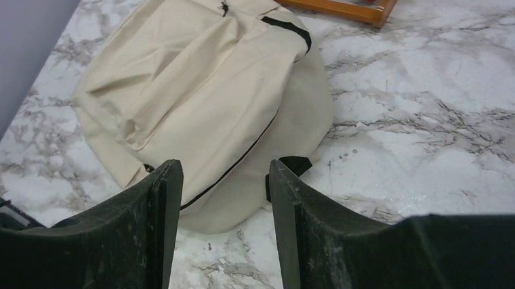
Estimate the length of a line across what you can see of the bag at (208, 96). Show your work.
True span ≈ 35.6 cm
Edge pixels: (113, 176), (299, 21)
Span in pixels = √((299 - 113)² + (176 - 21)²) = 242 px
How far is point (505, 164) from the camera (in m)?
0.31
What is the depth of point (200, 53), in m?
0.40
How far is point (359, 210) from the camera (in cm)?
34.9
